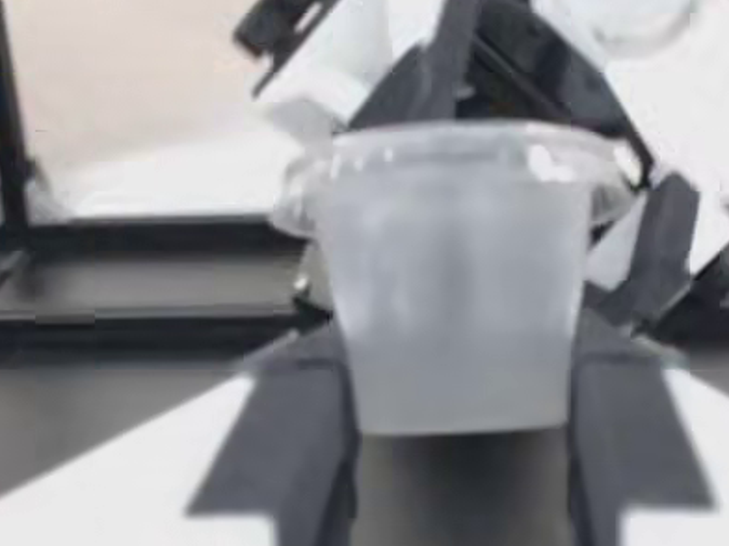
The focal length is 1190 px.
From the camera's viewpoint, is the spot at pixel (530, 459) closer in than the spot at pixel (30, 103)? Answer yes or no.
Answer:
yes
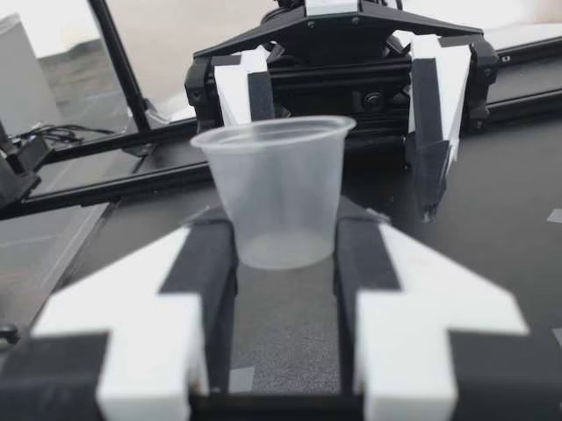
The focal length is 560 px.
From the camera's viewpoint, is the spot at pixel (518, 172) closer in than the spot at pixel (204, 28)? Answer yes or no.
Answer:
yes
